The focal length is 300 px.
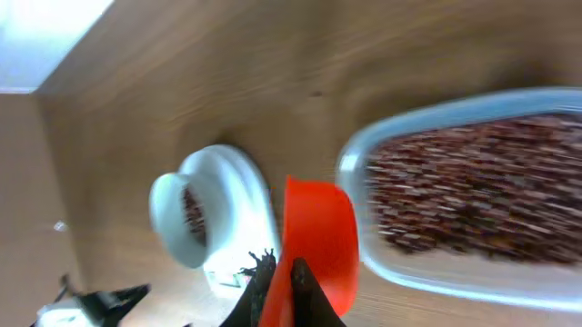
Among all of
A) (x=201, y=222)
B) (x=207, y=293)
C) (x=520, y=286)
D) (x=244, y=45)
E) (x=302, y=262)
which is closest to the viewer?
(x=302, y=262)

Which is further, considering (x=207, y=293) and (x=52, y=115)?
(x=52, y=115)

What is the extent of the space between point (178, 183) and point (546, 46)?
38.2cm

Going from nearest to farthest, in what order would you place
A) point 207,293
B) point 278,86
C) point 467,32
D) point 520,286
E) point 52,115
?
point 520,286
point 467,32
point 278,86
point 207,293
point 52,115

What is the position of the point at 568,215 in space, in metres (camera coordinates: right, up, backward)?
(0.162, -0.031, -0.169)

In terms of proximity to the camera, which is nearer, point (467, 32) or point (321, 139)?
point (467, 32)

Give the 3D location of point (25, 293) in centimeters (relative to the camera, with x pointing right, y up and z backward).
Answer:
(-76.0, -38.0, -84.8)

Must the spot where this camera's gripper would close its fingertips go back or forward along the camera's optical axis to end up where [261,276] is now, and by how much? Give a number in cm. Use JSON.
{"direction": "back", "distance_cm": 1.8}

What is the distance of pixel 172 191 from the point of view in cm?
38.9

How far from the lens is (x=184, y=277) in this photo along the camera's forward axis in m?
0.545

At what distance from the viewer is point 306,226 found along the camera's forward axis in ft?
0.367

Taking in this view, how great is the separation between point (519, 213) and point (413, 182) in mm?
65

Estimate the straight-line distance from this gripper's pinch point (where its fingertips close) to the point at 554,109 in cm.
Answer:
15.3

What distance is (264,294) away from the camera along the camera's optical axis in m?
0.067

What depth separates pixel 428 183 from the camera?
210 millimetres

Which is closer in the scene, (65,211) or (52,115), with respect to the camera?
(52,115)

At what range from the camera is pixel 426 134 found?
206mm

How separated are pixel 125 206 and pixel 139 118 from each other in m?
0.221

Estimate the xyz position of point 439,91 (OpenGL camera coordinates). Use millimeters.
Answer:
(123, 58, -238)

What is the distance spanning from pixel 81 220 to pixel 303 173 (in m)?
0.825

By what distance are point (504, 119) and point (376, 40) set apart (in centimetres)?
12.8

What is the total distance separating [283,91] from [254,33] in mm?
81

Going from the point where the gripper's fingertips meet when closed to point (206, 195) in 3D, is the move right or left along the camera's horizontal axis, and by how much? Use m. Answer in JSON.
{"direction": "left", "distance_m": 0.090}

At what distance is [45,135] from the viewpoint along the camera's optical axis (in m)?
0.918

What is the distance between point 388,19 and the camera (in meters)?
0.254

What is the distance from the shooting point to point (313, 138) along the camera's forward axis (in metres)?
0.321

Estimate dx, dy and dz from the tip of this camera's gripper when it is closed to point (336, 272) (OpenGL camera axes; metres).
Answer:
(0.018, -0.005, -0.012)
